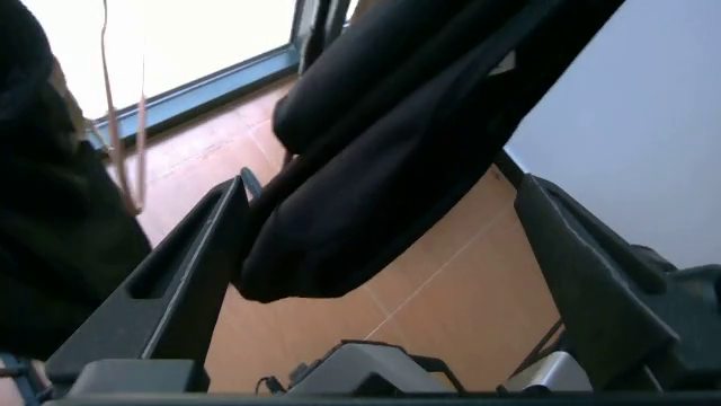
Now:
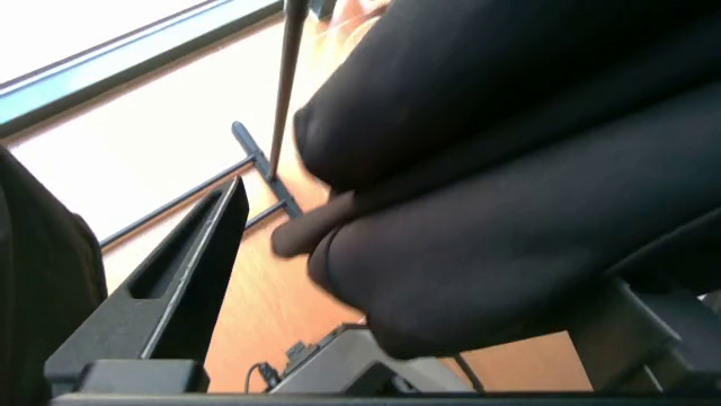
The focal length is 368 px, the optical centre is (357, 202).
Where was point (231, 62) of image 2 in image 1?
[241, 120]
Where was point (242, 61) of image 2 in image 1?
[251, 119]
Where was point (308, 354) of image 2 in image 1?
[311, 367]
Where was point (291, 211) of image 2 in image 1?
hidden
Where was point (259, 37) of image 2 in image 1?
[265, 100]
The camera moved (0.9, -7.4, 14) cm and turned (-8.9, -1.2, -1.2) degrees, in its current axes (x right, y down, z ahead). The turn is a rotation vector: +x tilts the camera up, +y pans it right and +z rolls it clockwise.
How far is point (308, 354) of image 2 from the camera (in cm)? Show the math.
In image 1: (311, 367)
Lens distortion: small
Without the rotation = (311, 367) rotated by (8.9, 1.2, 1.2) degrees = (318, 301)
Disparity in y = 301 - 354 = -53 px
Pixels from centre = 301 - 202 = 99 px
Depth = (focal length * move down - pixels from centre * move ahead) / disparity = (368 * (-7.4) - 99 * 14) / (-53) = (-2723.2 - 1386) / (-53) = -4109.2 / (-53) = 77.5 cm
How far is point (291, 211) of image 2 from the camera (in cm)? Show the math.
In image 1: hidden, so can't triangulate
Estimated depth: about 109.8 cm
